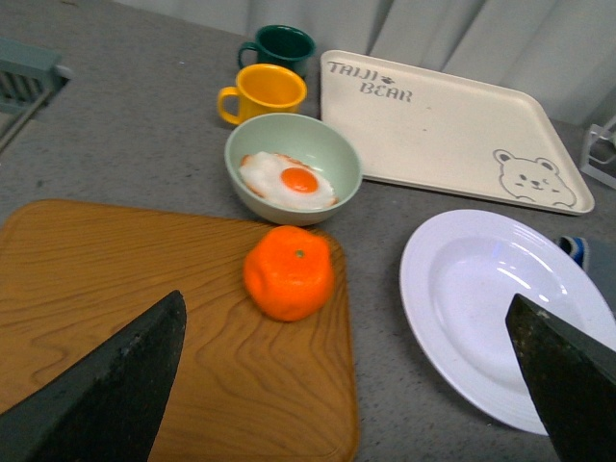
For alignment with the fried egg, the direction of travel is left.
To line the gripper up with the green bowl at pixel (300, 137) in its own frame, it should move 1.7 centimeters left and 4.9 centimeters down.
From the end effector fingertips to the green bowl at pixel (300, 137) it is 34.2 centimeters.
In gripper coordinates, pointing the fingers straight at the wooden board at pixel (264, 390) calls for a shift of 4.2 centimeters left and 17.4 centimeters down.
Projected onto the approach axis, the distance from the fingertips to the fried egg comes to 28.9 centimeters.
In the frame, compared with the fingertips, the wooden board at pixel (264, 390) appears lower.
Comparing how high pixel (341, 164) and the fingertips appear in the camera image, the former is higher.
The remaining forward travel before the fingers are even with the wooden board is 11.0 centimeters.
